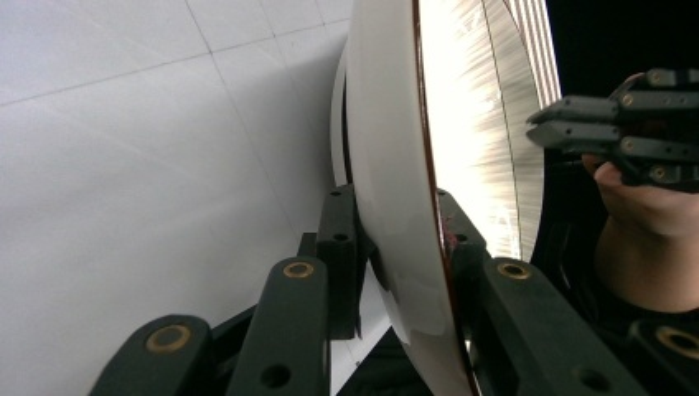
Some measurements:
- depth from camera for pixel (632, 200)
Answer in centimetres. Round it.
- 25 cm
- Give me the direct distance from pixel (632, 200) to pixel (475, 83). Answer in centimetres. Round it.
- 14 cm
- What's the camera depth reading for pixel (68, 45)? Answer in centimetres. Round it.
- 10 cm
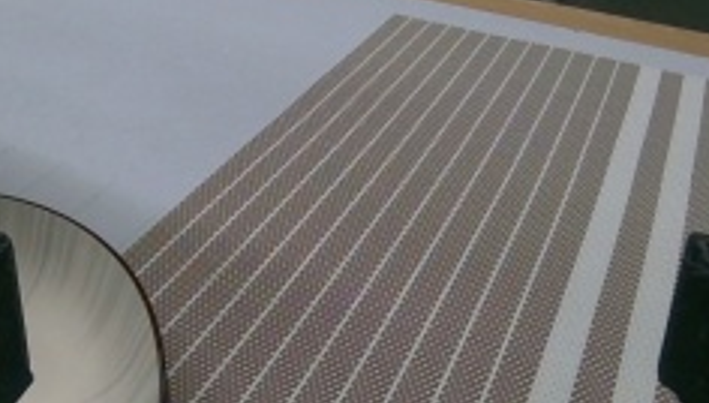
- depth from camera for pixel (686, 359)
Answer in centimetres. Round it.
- 8 cm
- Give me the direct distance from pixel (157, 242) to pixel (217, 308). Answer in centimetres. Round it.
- 4 cm
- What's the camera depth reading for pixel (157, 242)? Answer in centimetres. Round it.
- 25 cm
